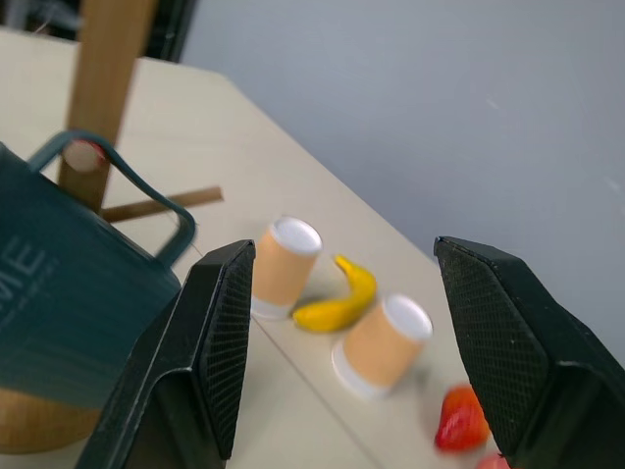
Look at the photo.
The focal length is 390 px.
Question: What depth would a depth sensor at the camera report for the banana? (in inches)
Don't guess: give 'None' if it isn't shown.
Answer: 15.7 inches

